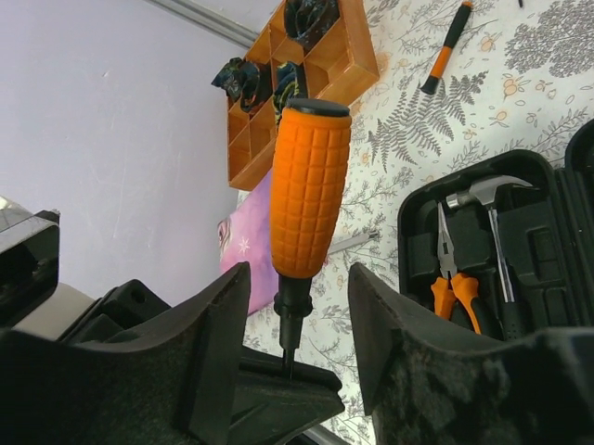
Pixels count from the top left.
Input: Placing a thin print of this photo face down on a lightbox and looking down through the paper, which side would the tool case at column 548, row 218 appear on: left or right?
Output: Left.
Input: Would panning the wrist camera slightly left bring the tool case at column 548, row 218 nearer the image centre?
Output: No.
